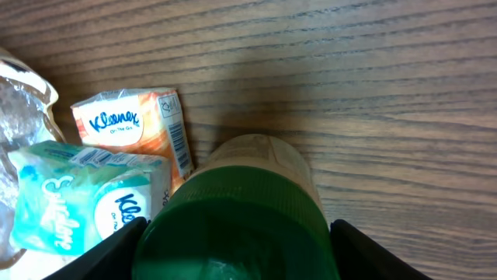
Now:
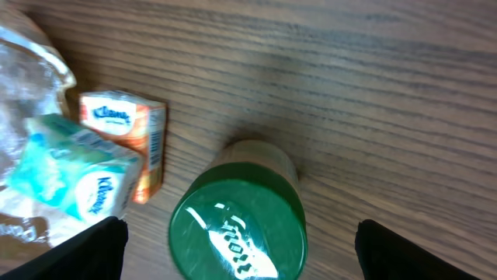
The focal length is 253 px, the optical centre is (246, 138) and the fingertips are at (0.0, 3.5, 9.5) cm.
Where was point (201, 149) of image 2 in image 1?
[237, 132]
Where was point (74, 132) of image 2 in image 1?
[73, 154]
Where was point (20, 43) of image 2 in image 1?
out of view
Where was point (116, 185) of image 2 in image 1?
[143, 203]
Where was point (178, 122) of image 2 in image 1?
[198, 108]
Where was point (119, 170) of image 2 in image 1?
[142, 181]
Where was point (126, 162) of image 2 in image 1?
[146, 168]
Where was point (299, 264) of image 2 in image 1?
out of view
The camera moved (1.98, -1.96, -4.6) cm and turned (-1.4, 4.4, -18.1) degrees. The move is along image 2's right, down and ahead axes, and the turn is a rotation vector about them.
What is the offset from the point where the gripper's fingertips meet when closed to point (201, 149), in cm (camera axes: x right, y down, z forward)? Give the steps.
Match in image 1: (237, 132)
Lens distortion: small
Without the rotation = (237, 132) rotated by (1.4, -4.4, 18.1) degrees = (221, 120)
Parallax in y = 120 - 149 = -29 px
Pixels from centre = 120 - 138 = -18 px
Depth = (focal length * move down - pixels from centre * move ahead) / parallax = (253 * (-1.96) - (-18) * (-4.6)) / (-29) = (-495.88 - 82.8) / (-29) = -578.68 / (-29) = 20.0 cm
Right of the camera = (x - centre x) * depth / focal length = (201 - 246) * 20.0 / 253 = -3.6 cm
Down from the camera = (y - centre y) * depth / focal length = (149 - 138) * 20.0 / 253 = 0.9 cm
Offset = (right, down, depth) - fingertips = (-3.6, 0.9, 20.0) - (0.0, 3.5, 9.5) = (-3.6, -2.6, 10.5) cm
Would the fingertips close on that exact spot? no
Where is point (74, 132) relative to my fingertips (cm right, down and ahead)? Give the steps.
Match in image 1: (73, 154)
Lens distortion: small
Without the rotation = (73, 154) rotated by (1.4, -4.4, 18.1) degrees = (48, 88)
Parallax in y = 88 - 132 = -44 px
Pixels from centre = 88 - 138 = -50 px
Depth = (focal length * move down - pixels from centre * move ahead) / parallax = (253 * (-1.96) - (-50) * (-4.6)) / (-44) = (-495.88 - 230) / (-44) = -725.88 / (-44) = 16.5 cm
Right of the camera ~ -11.4 cm
Down from the camera ~ -0.4 cm
Offset = (right, down, depth) - fingertips = (-11.4, -0.4, 16.5) - (0.0, 3.5, 9.5) = (-11.4, -3.9, 7.0) cm
Would the fingertips close on that exact spot? no
